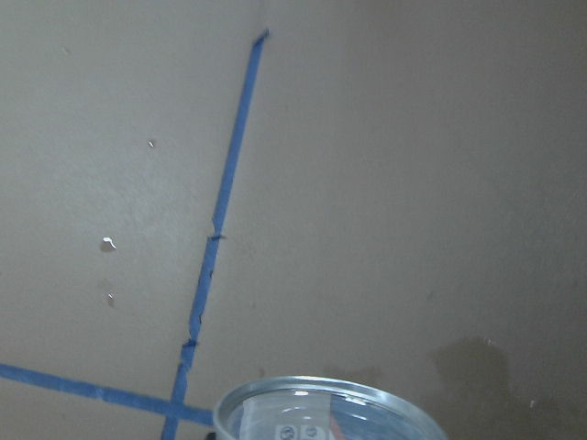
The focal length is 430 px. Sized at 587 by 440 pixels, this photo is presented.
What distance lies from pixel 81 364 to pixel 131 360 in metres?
0.042

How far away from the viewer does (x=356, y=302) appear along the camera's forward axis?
0.302m

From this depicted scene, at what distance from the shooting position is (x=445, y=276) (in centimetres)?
29.6

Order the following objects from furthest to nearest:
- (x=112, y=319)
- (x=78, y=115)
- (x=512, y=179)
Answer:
1. (x=78, y=115)
2. (x=112, y=319)
3. (x=512, y=179)

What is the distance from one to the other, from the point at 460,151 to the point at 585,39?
13.6 centimetres

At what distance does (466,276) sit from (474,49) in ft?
0.614

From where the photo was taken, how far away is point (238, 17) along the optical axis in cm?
39.9

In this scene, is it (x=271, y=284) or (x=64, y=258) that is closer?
(x=271, y=284)

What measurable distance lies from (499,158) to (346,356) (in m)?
0.182

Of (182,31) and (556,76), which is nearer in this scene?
(556,76)

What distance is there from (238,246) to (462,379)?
0.595 feet

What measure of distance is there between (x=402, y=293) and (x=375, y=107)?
5.95 inches

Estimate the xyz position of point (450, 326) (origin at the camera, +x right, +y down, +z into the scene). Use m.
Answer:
(0.105, 0.070, 0.285)

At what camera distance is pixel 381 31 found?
14.41 inches

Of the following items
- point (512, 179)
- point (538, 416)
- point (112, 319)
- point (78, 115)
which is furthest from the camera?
point (78, 115)

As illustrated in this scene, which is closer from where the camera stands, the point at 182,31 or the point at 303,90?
the point at 303,90

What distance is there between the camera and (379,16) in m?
0.371

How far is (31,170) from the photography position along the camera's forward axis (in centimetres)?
39.0

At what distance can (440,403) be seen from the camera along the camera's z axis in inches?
10.73

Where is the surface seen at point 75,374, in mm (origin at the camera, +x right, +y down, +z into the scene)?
(-165, 115, 322)

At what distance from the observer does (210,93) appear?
14.96 inches

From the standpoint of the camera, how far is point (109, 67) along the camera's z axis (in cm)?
41.1

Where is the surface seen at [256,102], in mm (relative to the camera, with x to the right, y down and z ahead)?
(-32, -104, 368)
